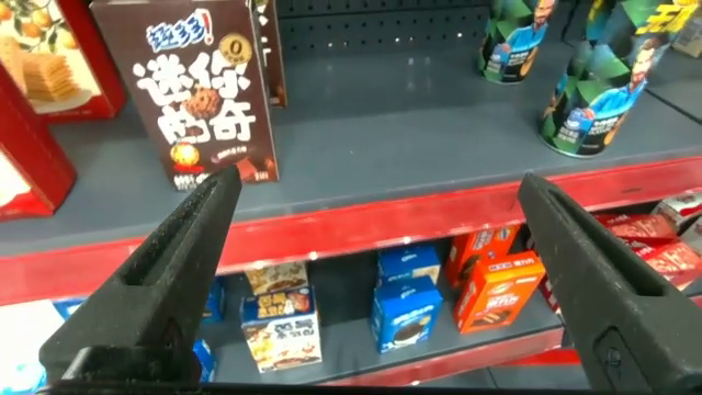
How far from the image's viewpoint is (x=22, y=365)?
535 millimetres

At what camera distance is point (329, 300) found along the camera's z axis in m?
0.711

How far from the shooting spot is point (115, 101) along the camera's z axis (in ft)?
1.298

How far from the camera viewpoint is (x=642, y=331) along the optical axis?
2.75 inches

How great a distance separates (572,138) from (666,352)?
1.124 ft

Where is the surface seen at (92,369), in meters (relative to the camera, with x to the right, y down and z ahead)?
(-0.044, 0.028, 0.060)

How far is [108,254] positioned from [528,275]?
1.833 ft

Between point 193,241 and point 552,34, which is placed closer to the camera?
point 193,241

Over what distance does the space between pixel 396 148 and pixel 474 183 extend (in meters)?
0.084

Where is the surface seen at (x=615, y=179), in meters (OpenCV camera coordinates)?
(0.261, -0.024, 0.350)

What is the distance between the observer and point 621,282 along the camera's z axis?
0.079m

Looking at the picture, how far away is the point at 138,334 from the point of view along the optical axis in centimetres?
6.7

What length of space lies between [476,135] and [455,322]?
1.405 ft

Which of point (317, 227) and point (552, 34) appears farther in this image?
point (552, 34)

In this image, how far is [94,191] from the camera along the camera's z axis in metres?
0.314

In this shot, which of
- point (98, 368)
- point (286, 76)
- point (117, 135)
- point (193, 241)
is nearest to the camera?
point (98, 368)

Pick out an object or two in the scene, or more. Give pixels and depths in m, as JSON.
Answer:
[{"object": "brown cookie box", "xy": [197, 93], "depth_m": 0.256}]

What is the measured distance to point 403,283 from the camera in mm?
598
